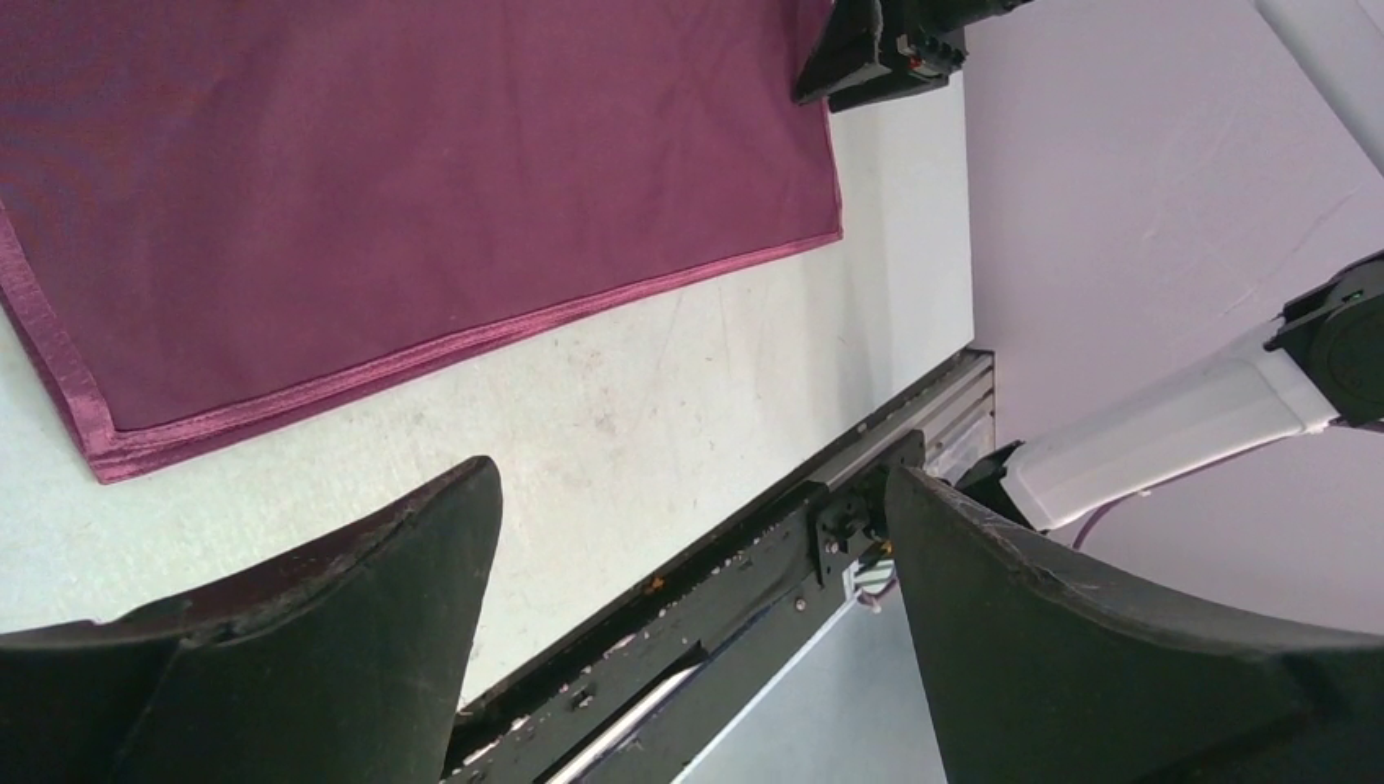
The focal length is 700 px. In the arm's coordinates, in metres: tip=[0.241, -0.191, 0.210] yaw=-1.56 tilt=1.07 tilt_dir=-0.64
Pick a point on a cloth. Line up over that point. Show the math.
Cloth: at (333, 188)
Where the gripper would land: (323, 404)
Gap right in the image ≈ 0.008 m
Gap up in the image ≈ 0.087 m
Image right, in the arm's axes = (cos(yaw), sin(yaw)) = (cos(-1.56), sin(-1.56)) = (0.011, -1.000)
Image up, in the arm's axes = (-sin(yaw), cos(yaw)) = (1.000, 0.011)
Move = gap right × image right + gap up × image up = 0.008 × (0.011, -1.000) + 0.087 × (1.000, 0.011) = (0.087, -0.007) m
Target = tip + move = (0.241, -0.191) + (0.087, -0.007) = (0.328, -0.198) m
Length of the move = √(0.087² + (-0.007)²) = 0.087 m
Lined up to begin with (within 0.02 m)? 0.087 ≥ 0.02, so no
